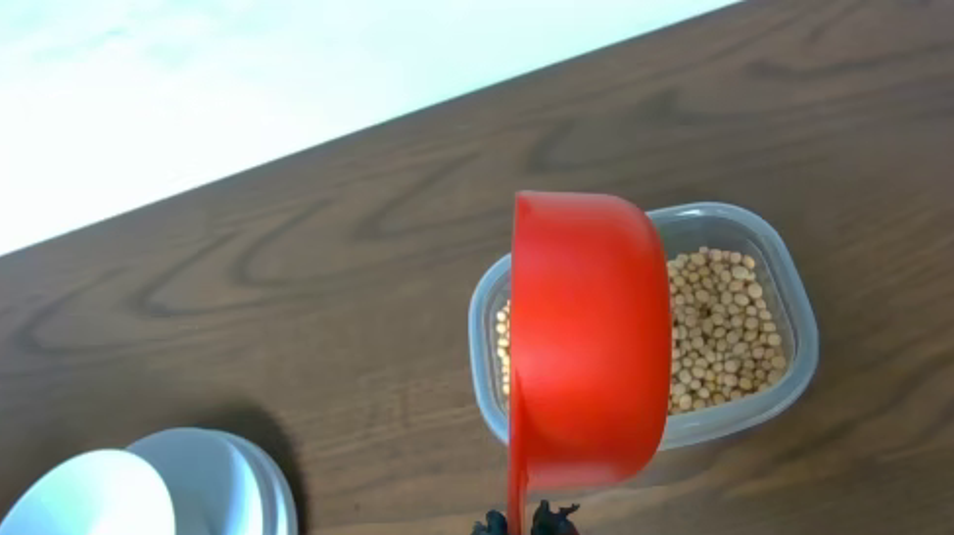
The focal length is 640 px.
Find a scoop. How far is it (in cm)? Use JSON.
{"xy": [592, 312], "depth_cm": 9.8}
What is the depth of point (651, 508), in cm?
33.5
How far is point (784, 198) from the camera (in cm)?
39.5
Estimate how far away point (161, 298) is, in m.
0.495
